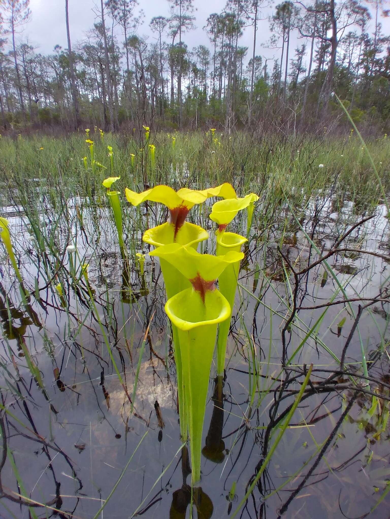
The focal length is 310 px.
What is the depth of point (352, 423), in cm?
64.6
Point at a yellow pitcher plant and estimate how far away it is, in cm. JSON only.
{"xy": [177, 236], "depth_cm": 52.6}
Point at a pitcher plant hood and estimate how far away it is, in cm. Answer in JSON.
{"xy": [179, 199], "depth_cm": 48.1}
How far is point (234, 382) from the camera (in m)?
0.751
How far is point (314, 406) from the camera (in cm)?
68.0
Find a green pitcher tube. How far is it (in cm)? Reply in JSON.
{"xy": [175, 288], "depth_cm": 50.7}
